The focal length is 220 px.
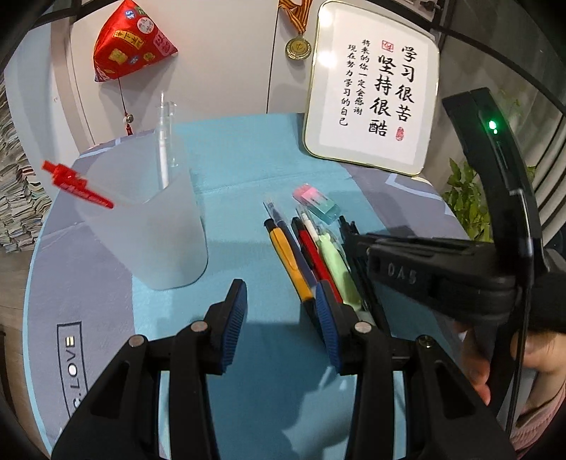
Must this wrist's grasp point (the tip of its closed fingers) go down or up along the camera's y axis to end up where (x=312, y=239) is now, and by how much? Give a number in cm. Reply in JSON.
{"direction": "up", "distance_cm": 2.7}

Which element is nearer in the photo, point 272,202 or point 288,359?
point 288,359

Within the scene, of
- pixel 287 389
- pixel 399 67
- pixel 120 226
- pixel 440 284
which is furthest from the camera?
pixel 399 67

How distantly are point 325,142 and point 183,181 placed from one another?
0.205 m

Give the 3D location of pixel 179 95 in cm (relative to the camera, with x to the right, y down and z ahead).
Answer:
(-25.7, -33.5, 41.2)

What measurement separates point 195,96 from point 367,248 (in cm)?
52.5

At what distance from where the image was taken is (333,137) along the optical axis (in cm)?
25.5

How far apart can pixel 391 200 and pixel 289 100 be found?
0.433m

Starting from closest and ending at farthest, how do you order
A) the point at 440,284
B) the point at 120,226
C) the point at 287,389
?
the point at 440,284 → the point at 120,226 → the point at 287,389

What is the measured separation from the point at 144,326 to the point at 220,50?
535 millimetres

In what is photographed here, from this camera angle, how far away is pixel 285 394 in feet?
0.380

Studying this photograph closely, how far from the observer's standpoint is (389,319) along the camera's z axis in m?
0.155

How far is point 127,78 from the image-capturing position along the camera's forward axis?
1.032ft

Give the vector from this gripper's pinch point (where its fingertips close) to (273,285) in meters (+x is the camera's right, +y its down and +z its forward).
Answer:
(-0.008, 0.007, 0.033)

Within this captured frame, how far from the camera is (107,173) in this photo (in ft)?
0.312

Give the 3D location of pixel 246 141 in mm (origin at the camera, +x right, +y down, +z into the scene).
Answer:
(-52, -123, 277)

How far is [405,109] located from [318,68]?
0.132 metres

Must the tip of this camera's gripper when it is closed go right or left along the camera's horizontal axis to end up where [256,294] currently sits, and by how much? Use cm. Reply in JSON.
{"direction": "left", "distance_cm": 2.1}

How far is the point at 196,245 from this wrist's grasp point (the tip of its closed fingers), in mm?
66

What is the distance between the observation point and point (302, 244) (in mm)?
180

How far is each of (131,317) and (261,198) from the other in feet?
0.539

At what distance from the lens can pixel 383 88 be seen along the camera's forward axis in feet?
0.720

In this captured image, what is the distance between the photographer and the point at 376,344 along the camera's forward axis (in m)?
0.063

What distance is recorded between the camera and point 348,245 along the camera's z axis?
0.592 feet

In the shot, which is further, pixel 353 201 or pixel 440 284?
pixel 353 201

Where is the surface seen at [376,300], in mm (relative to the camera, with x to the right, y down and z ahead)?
(74, 56, 156)

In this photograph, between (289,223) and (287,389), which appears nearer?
(287,389)
